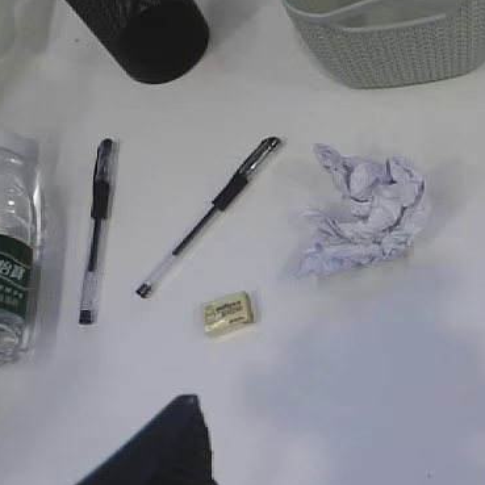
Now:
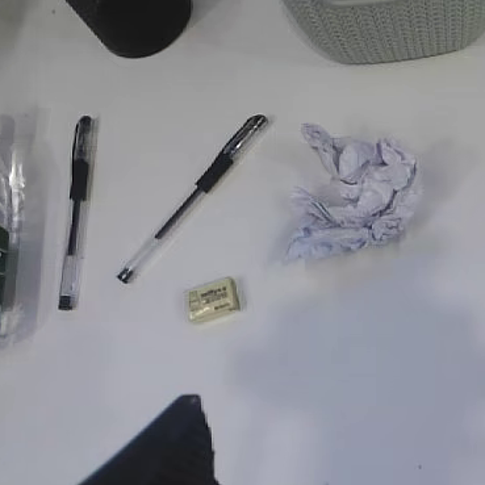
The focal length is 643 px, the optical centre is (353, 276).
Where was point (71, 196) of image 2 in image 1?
[92, 215]
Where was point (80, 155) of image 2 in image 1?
[102, 176]
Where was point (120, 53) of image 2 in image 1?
[140, 79]
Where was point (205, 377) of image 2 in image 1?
[216, 387]
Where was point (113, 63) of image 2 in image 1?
[133, 89]
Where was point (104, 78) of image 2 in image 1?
[125, 102]
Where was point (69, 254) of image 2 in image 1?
[89, 270]
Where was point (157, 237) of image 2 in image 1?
[174, 253]
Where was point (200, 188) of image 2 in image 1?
[216, 207]
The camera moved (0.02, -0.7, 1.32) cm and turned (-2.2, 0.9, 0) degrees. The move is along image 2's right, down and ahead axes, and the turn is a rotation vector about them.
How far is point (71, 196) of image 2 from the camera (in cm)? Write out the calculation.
Same point in image 1: (92, 215)
Lens distortion: small
Without the rotation = (92, 215) rotated by (2.2, -0.9, 0) degrees = (79, 190)
Shift in x = 79 - 71 = 8 px, too small to triangulate
Estimated depth ≈ 46.9 cm
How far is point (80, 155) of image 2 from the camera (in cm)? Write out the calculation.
Same point in image 1: (102, 176)
Lens distortion: small
Without the rotation = (102, 176) rotated by (2.2, -0.9, 0) degrees = (89, 150)
Shift in x = 89 - 80 = 9 px, too small to triangulate
Estimated depth ≈ 48.0 cm
